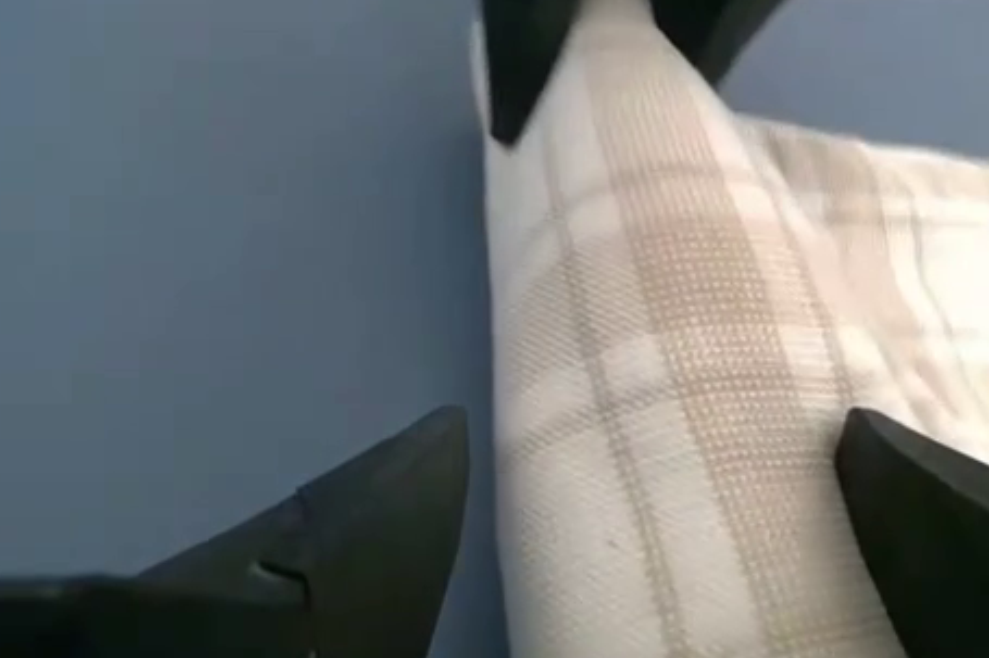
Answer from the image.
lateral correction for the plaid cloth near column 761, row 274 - right
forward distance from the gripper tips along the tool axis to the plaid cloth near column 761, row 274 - 0.7 inches
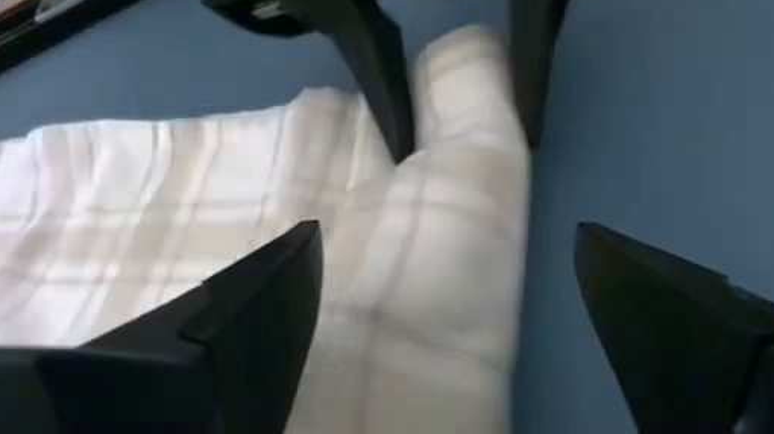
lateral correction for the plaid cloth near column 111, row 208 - left
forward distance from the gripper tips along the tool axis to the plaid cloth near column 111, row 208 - 5.7 inches
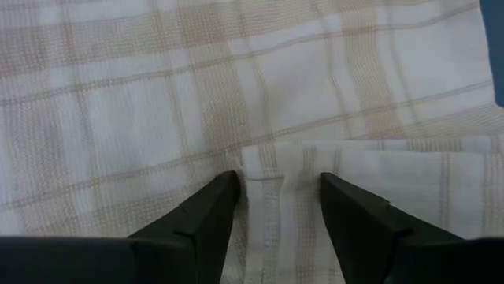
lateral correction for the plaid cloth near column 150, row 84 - left
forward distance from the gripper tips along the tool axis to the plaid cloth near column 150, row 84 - 0.8 inches
